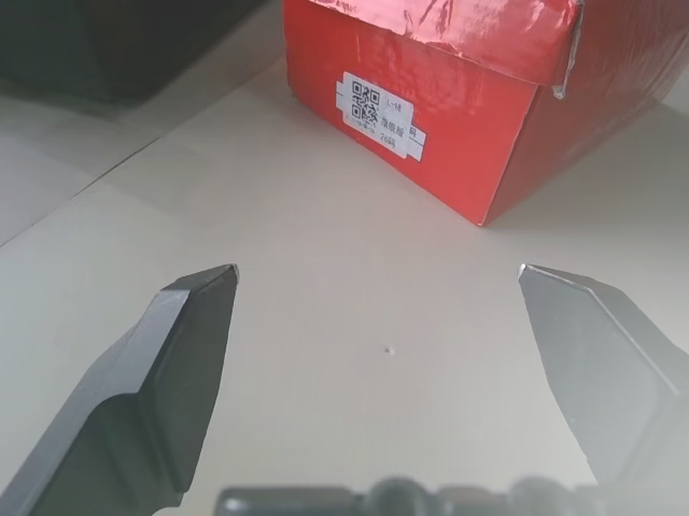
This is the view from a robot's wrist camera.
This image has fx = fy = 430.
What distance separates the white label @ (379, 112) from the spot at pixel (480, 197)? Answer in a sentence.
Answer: A string stretched from the white label @ (379, 112) to the spot at pixel (480, 197) would measure 7.2 cm.
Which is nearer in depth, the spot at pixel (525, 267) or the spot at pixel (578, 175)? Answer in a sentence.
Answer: The nearer to the camera, of the spot at pixel (525, 267) and the spot at pixel (578, 175), is the spot at pixel (525, 267).
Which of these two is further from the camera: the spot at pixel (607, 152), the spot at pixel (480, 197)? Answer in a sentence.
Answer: From the camera's viewpoint, the farther of the spot at pixel (607, 152) and the spot at pixel (480, 197) is the spot at pixel (607, 152).
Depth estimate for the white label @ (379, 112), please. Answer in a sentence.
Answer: The white label @ (379, 112) has a depth from the camera of 22.5 cm.
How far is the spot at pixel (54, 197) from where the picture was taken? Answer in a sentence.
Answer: Looking through the camera, the spot at pixel (54, 197) is about 21.4 cm away.
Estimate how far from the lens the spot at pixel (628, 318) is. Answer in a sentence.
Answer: The spot at pixel (628, 318) appears at a camera distance of 6.9 cm.
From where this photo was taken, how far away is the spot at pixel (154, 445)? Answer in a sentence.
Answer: By my estimate, the spot at pixel (154, 445) is 6.4 cm from the camera.
